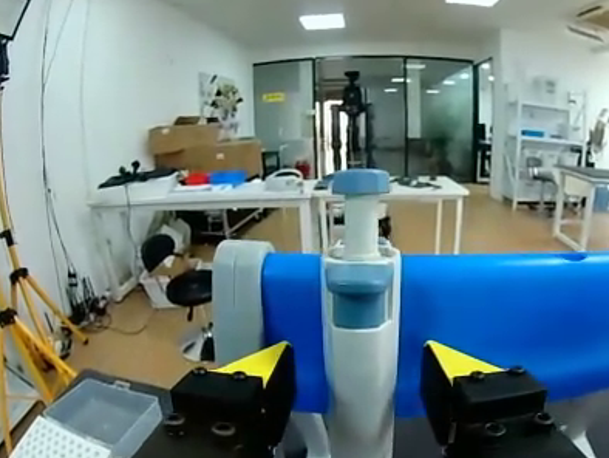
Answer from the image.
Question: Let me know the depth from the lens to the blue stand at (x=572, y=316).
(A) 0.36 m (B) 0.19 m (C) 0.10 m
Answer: (C)

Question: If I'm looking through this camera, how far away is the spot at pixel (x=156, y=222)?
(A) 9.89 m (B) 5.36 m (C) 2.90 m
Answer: (C)

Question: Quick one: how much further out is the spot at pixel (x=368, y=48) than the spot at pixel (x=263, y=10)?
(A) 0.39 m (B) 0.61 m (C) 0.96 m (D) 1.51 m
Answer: (D)

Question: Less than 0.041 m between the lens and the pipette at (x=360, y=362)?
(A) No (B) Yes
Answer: (A)

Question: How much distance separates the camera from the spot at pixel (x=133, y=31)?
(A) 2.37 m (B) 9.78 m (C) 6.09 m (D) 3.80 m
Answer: (A)

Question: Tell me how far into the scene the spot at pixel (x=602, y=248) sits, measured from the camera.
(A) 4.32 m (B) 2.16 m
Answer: (B)

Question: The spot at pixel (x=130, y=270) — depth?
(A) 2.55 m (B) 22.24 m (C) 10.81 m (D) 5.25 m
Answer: (A)

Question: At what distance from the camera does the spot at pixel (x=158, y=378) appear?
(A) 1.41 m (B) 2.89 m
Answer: (A)

